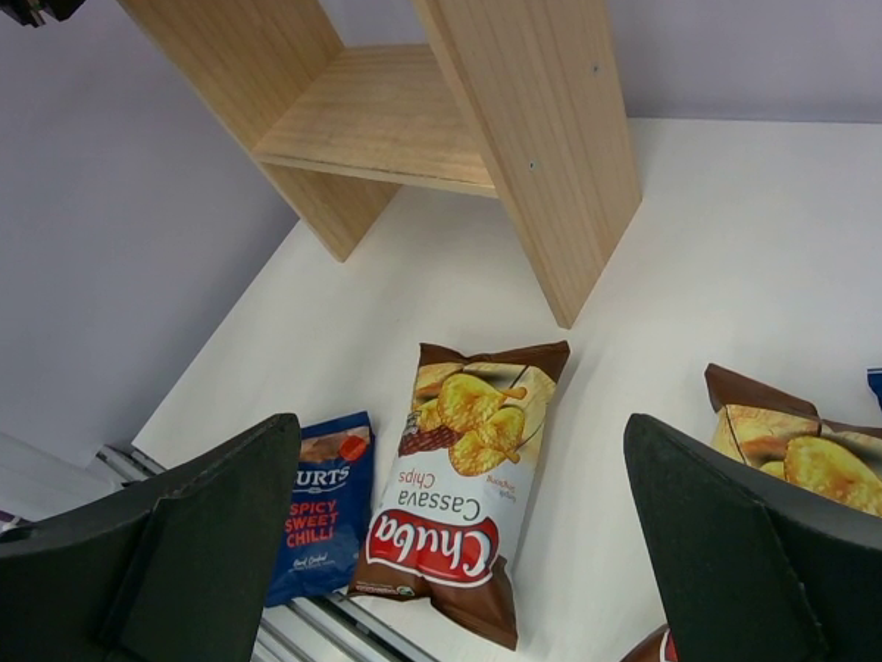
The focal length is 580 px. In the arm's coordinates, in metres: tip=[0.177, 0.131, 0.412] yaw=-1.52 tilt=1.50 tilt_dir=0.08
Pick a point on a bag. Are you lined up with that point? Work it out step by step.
Bag: pixel (441, 543)
Where the gripper would land, going straight down: (648, 638)
Offset right in the image ≈ -0.157 m
Offset up in the image ≈ 0.082 m
Image right, in the arm's axes = (cos(yaw), sin(yaw)) = (cos(-1.52), sin(-1.52)) = (0.051, -0.999)
Image up, in the arm's axes = (-sin(yaw), cos(yaw)) = (0.999, 0.051)
Move = offset right * image right + offset up * image up = -0.157 * (0.051, -0.999) + 0.082 * (0.999, 0.051) = (0.074, 0.161) m
Goal = tip + move = (0.177, 0.131) + (0.074, 0.161) = (0.251, 0.292) m
Length of the move = sqrt(0.074^2 + 0.161^2) = 0.177 m
Lined up (within 0.02 m)? 0.177 >= 0.02, so no
